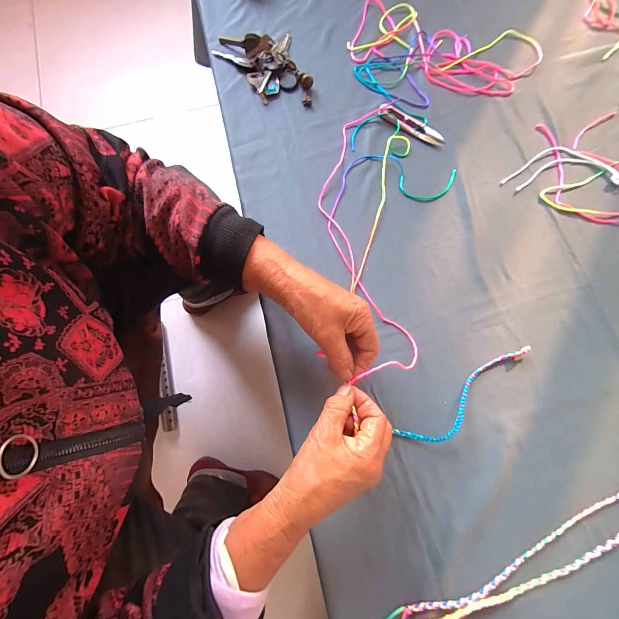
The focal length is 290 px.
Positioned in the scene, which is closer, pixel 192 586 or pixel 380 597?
pixel 192 586

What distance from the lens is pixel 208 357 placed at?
0.795 meters

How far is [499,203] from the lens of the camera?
39.6 centimetres

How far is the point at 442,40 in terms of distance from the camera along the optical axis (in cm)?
45.3

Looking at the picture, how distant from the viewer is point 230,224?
269mm

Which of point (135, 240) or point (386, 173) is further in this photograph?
point (386, 173)

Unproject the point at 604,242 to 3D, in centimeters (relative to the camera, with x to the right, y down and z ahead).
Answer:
(39.4, -8.9, 38.6)

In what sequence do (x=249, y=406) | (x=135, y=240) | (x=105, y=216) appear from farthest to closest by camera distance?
(x=249, y=406), (x=135, y=240), (x=105, y=216)

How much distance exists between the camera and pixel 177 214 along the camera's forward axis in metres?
0.264

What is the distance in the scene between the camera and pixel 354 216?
0.388 m

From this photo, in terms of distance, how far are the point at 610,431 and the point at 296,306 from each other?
1.306ft

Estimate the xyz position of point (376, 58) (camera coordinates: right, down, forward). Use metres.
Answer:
(0.103, -0.385, 0.444)

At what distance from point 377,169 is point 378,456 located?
361 millimetres

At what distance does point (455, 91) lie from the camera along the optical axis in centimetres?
43.2

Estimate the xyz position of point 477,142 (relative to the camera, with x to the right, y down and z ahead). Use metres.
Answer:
(0.241, -0.240, 0.414)

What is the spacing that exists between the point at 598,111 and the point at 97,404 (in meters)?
0.725

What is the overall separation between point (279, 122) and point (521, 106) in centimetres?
36.0

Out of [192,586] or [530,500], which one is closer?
[192,586]

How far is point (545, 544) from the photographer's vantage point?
0.315 meters

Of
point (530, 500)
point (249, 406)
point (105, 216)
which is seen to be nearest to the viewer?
point (105, 216)

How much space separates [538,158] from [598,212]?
4.27 inches

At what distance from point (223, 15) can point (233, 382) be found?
73.3cm

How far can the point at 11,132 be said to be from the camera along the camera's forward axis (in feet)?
0.619
